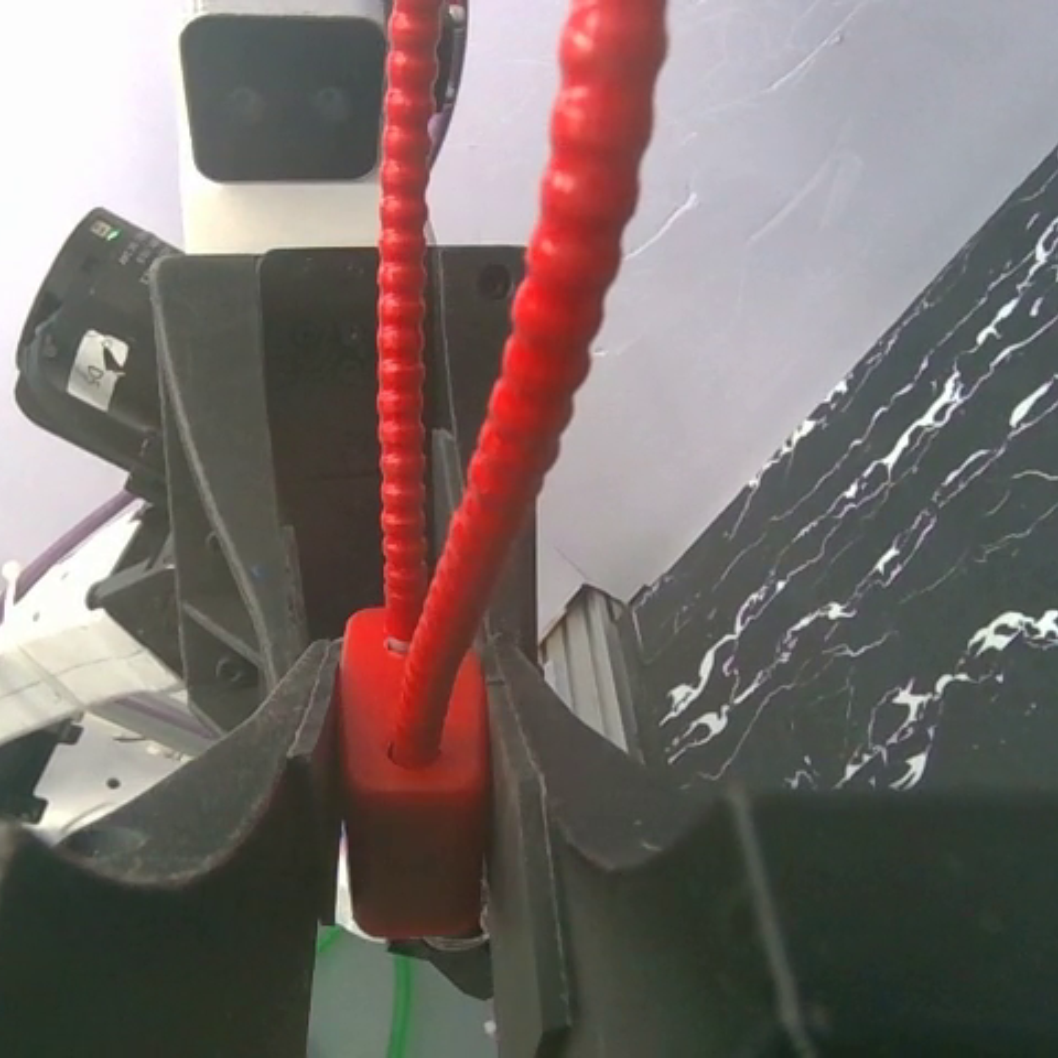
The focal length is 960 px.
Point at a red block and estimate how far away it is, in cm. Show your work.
Position in the image: (417, 810)
Edges: (342, 777), (487, 767)
Span in the image = sqrt((487 - 342)^2 + (777 - 767)^2) = 145 px
Real span ≈ 1.7 cm
Distance from the camera = focal length * real span / span in the image = 960 * 1.7 / 145 = 11.3 cm
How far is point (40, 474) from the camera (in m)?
0.750
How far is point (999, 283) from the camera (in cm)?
52.9
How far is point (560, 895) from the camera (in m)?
0.066
